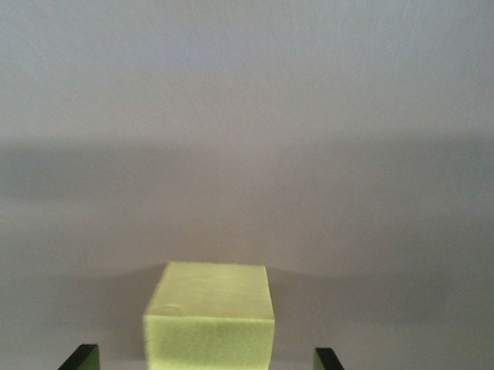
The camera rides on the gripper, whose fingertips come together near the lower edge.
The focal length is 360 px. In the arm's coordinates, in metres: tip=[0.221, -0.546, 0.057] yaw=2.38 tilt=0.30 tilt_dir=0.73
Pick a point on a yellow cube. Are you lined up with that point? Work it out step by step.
Yellow cube: pixel (207, 350)
Where the gripper would land: (208, 356)
Offset right in the image ~ -0.001 m
Offset up in the image ~ 0.004 m
Image right, in the arm's axes = (cos(yaw), sin(yaw)) = (cos(2.38), sin(2.38)) = (-0.724, 0.690)
Image up, in the arm's axes = (-sin(yaw), cos(yaw)) = (-0.690, -0.724)
Move = offset right * image right + offset up * image up = -0.001 * (-0.724, 0.690) + 0.004 * (-0.690, -0.724) = (-0.002, -0.004) m
New position = tip + move = (0.221, -0.546) + (-0.002, -0.004) = (0.219, -0.550) m
Length of the move = sqrt((-0.002)**2 + (-0.004)**2) = 0.004 m
Lined up (within 0.02 m)? 0.004 < 0.02, so yes
